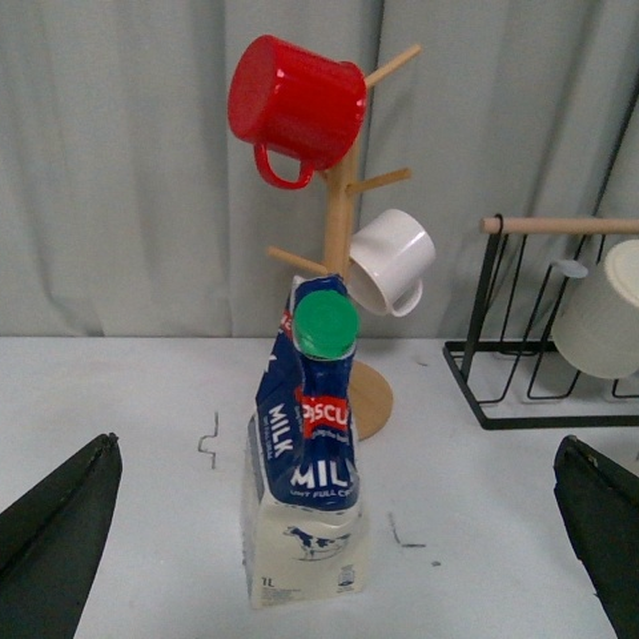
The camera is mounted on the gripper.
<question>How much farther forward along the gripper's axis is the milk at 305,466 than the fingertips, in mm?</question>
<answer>112</answer>
